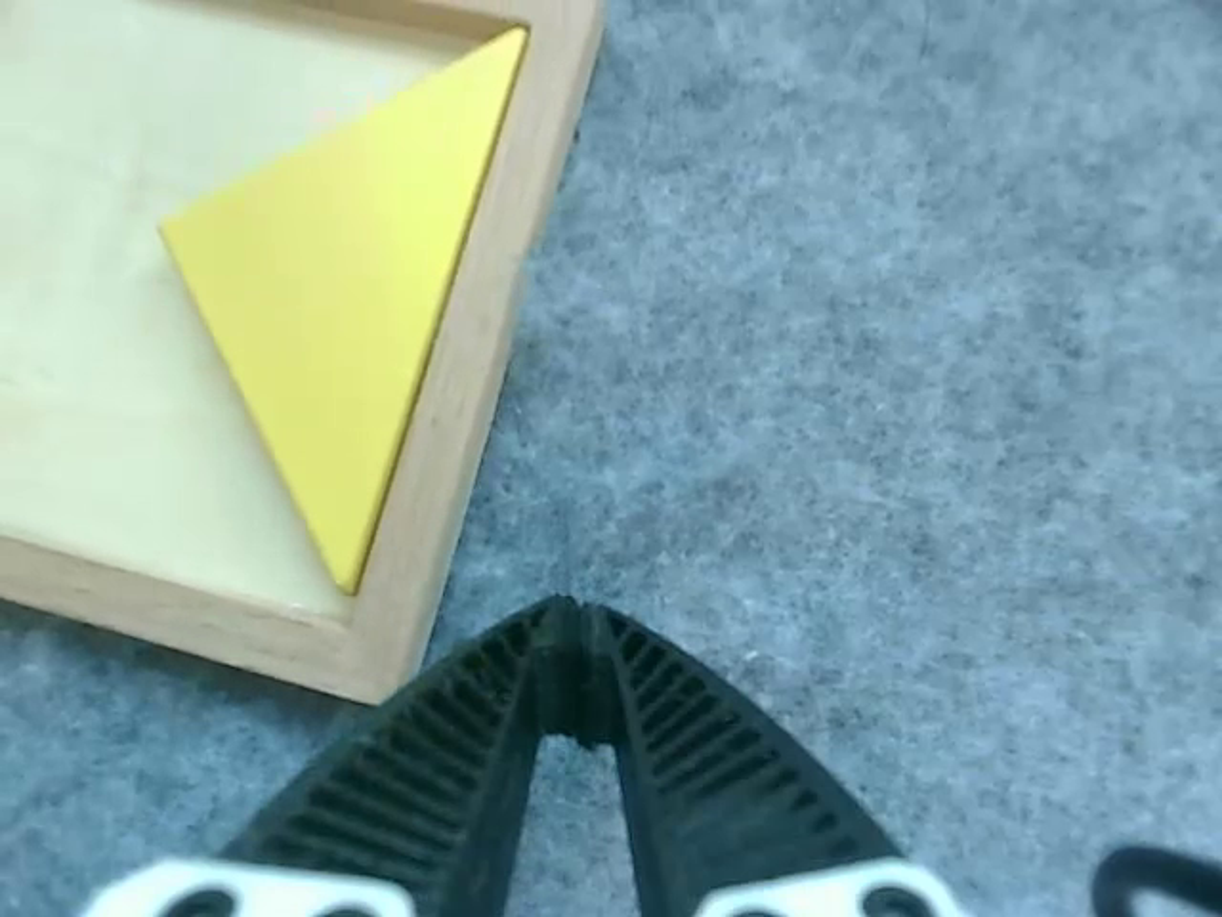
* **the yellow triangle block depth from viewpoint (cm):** 13.5
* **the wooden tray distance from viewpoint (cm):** 14.0
